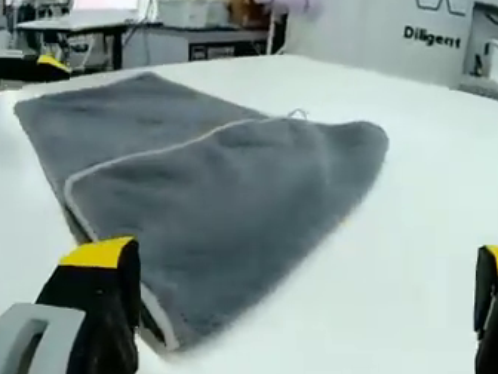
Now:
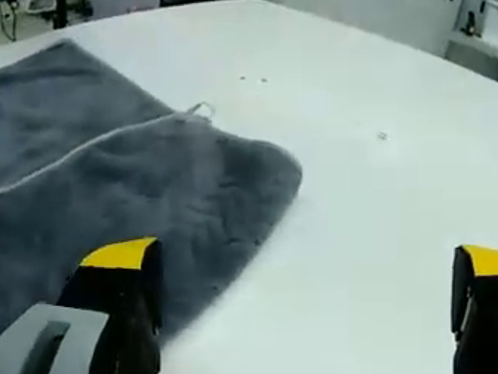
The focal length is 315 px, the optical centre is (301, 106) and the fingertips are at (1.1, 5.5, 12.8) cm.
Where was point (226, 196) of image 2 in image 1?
[329, 167]
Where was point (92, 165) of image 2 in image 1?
[211, 146]
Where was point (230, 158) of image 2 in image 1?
[331, 141]
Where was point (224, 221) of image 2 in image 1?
[327, 186]
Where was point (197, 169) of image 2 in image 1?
[305, 150]
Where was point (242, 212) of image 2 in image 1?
[342, 178]
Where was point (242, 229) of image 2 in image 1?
[339, 194]
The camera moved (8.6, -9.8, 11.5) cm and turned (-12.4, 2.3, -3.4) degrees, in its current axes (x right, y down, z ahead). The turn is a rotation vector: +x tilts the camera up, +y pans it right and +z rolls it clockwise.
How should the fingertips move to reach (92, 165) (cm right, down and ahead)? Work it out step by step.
Match in image 1: (211, 146)
Lens distortion: too large to triangulate
Estimated depth ≈ 23.3 cm
Right of the camera ≈ -18.8 cm
Down from the camera ≈ 5.3 cm
From the fingertips = (right, down, depth) − fingertips = (-18.8, 5.3, 23.3) − (1.1, 5.5, 12.8) = (-19.9, -0.2, 10.5) cm
Between the fingers? no
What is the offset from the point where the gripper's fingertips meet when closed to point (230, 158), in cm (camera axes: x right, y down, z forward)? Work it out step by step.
Match in image 1: (331, 141)
Lens distortion: small
With the camera's turn undone = (331, 141) rotated by (12.4, -2.3, 3.4) degrees = (318, 74)
Parallax in x = 318 − 230 = 88 px
Pixels from centre = 318 − 301 = 17 px
Depth = (focal length × move right − pixels from centre × move ahead) ÷ parallax = (315 × 8.6 − 17 × 11.5) ÷ 88 = (2709 − 195.5) ÷ 88 = 2513.5 ÷ 88 = 28.6 cm
Right of the camera ≈ -6.6 cm
Down from the camera ≈ 4.8 cm
From the fingertips = (right, down, depth) − fingertips = (-6.6, 4.8, 28.6) − (1.1, 5.5, 12.8) = (-7.7, -0.7, 15.8) cm
Between the fingers? no
